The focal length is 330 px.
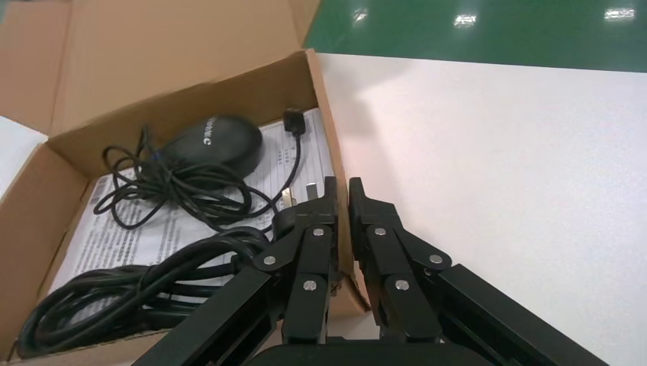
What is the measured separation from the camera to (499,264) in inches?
8.08

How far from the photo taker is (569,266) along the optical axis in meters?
0.194

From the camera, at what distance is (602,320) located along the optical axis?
0.175m

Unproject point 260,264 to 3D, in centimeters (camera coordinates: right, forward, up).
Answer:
(-2.0, 10.0, -2.3)

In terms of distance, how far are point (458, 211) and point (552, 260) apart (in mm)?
62

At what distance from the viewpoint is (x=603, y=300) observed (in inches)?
7.09

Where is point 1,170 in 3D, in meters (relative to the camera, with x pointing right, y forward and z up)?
(-0.349, 0.356, 0.018)

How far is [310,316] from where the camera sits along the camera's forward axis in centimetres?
7.9

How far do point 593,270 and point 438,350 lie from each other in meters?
0.181

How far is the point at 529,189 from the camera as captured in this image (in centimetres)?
22.8

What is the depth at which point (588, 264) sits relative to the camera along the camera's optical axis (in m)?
0.192

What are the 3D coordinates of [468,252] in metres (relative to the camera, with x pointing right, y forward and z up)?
(0.093, 0.215, -0.043)

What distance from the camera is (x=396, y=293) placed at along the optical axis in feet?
0.284

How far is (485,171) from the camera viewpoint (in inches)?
9.65
